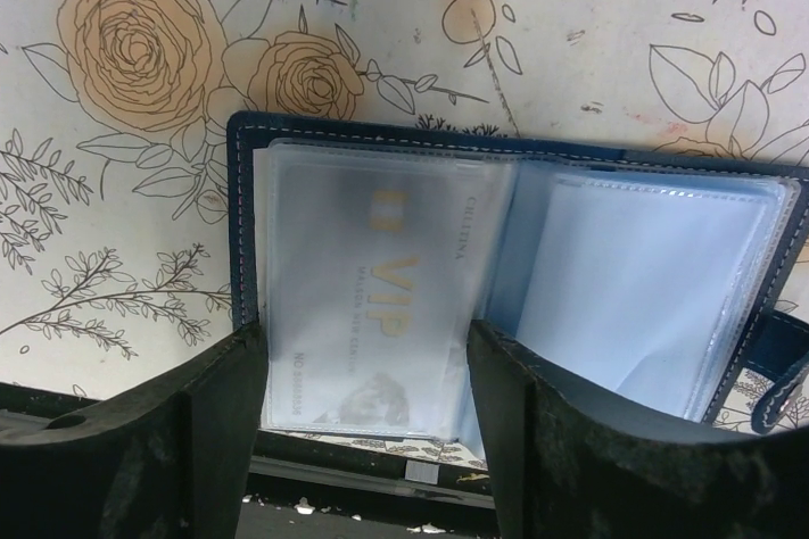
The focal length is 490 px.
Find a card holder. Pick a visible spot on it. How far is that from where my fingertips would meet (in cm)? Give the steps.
Where the fingertips would meet: at (367, 332), depth ≈ 14.9 cm
Card holder: at (637, 255), depth ≈ 12.7 cm
Ahead = object depth − fingertip depth = 12.7 − 14.9 = -2.2 cm
Right of the fingertips ≈ 7.0 cm
Down from the fingertips ≈ -2.3 cm
Straight-line distance = √(ahead² + right² + down²) = √((-2.2)² + 7.0² + (-2.3)²) = 7.7 cm
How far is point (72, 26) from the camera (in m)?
0.12
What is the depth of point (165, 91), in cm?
12.4
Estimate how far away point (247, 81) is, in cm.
12.3
